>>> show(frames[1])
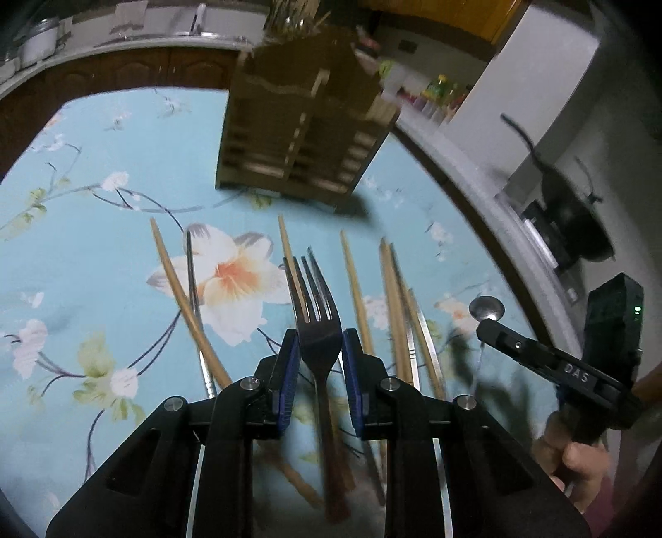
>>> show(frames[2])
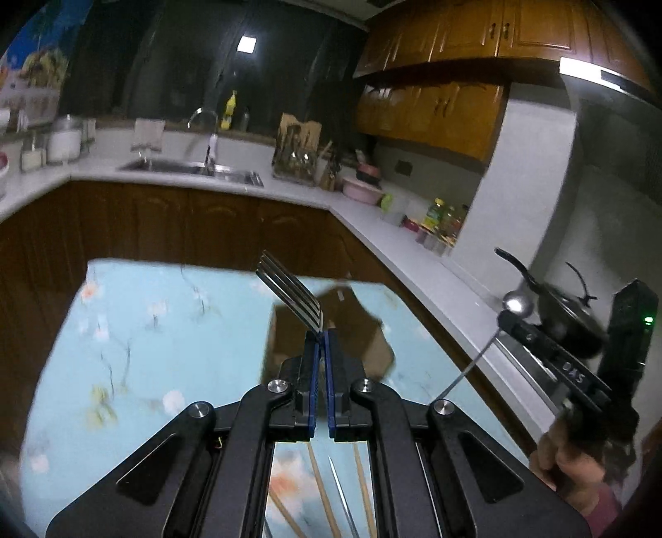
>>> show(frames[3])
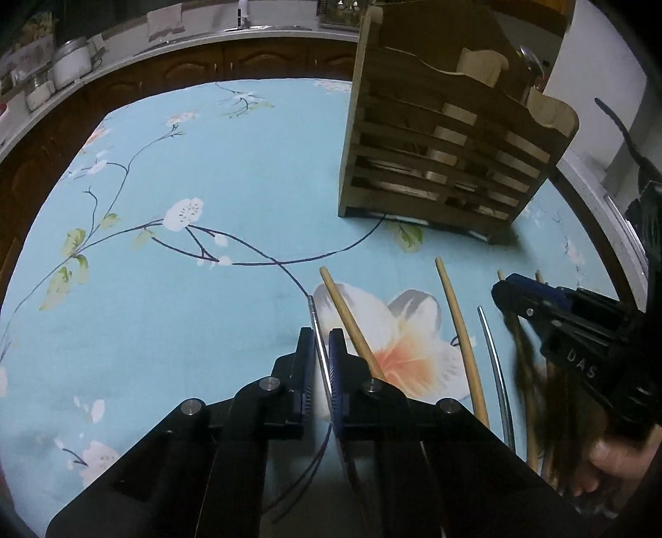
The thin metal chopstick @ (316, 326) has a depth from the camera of thirteen centimetres.
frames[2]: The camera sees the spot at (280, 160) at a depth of one hundred forty-five centimetres.
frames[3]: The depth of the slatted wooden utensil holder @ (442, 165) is thirteen centimetres.
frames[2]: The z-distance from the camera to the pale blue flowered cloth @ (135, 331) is thirty-three centimetres.
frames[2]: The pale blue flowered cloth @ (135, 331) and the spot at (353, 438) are forty-one centimetres apart.
